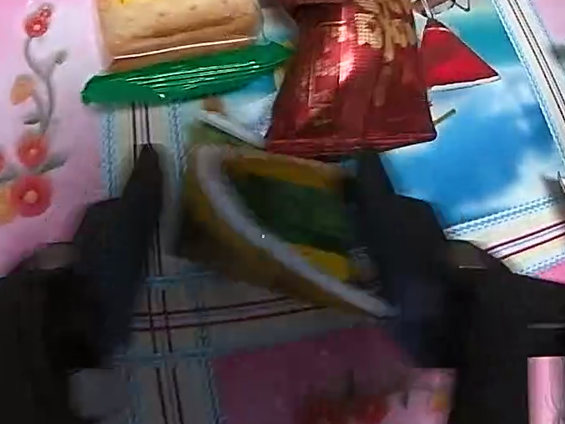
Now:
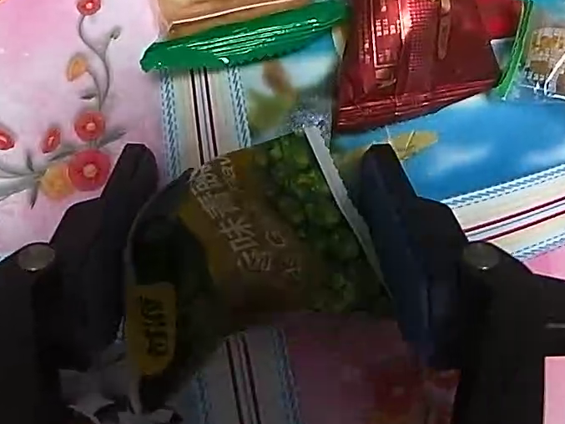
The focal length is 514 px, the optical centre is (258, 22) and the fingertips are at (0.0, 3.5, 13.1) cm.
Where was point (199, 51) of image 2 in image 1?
[138, 86]
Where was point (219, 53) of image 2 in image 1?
[158, 89]
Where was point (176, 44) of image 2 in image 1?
[117, 78]
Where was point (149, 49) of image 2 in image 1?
[91, 81]
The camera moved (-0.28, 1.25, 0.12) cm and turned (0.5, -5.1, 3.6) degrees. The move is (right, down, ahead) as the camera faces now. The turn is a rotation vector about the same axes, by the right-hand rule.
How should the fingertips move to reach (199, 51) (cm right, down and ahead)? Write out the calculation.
In image 1: (138, 86)
Lens distortion: small
With the camera's turn undone = (138, 86) rotated by (-0.5, 5.1, -3.6) degrees = (190, 95)
Shift in y = 95 - 51 = 44 px
Pixels from centre = 95 - 22 = 73 px
Depth = (focal length * move down - pixels from centre * move ahead) / shift = (514 * 1.25 - 73 * 0.12) / 44 = (642.5 - 8.76) / 44 = 633.74 / 44 = 14.4 cm
Right of the camera = (x - centre x) * depth / focal length = (199 - 258) * 14.4 / 514 = -1.7 cm
Down from the camera = (y - centre y) * depth / focal length = (51 - 22) * 14.4 / 514 = 0.8 cm
From the fingertips = (right, down, depth) - fingertips = (-1.7, 0.8, 14.4) - (0.0, 3.5, 13.1) = (-1.7, -2.7, 1.3) cm
Between the fingers? no
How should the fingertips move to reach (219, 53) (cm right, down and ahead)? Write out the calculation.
In image 1: (158, 89)
Lens distortion: small
With the camera's turn undone = (158, 89) rotated by (-0.5, 5.1, -3.6) degrees = (209, 97)
Shift in y = 97 - 53 = 44 px
Pixels from centre = 97 - 22 = 75 px
Depth = (focal length * move down - pixels from centre * move ahead) / shift = (514 * 1.25 - 75 * 0.12) / 44 = (642.5 - 9) / 44 = 633.5 / 44 = 14.4 cm
Right of the camera = (x - centre x) * depth / focal length = (219 - 258) * 14.4 / 514 = -1.1 cm
Down from the camera = (y - centre y) * depth / focal length = (53 - 22) * 14.4 / 514 = 0.9 cm
From the fingertips = (right, down, depth) - fingertips = (-1.1, 0.9, 14.4) - (0.0, 3.5, 13.1) = (-1.1, -2.6, 1.3) cm
Between the fingers? no
